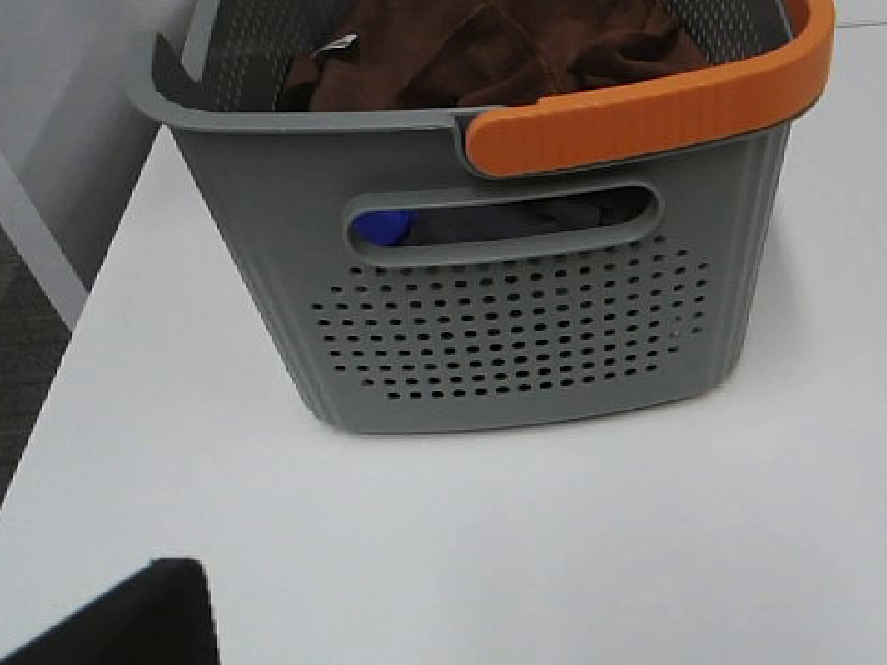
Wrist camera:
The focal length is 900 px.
Exercise: find the lateral displacement from the fingertips to the blue cloth located at column 386, row 228.
A: left: 6.8 cm
B: right: 6.8 cm
=> A: left: 6.8 cm
Exercise: find the lateral displacement from the fingertips to the basket located at column 511, row 322. Measure in cm.
=> left: 1.8 cm
Exercise: find the lateral displacement from the fingertips to the dark reddish-brown towel located at column 502, row 41.
A: left: 2.6 cm
B: right: 2.6 cm
=> A: left: 2.6 cm
How far must I push the gripper forward so the fingertips line up with the basket located at column 511, row 322?
A: 42.7 cm
B: 67.6 cm
C: 106.8 cm
D: 27.0 cm
=> D: 27.0 cm
Compute the depth of the dark reddish-brown towel located at column 502, row 41 in camera coordinates.
A: 95.5 cm
B: 48.8 cm
C: 187.1 cm
=> B: 48.8 cm
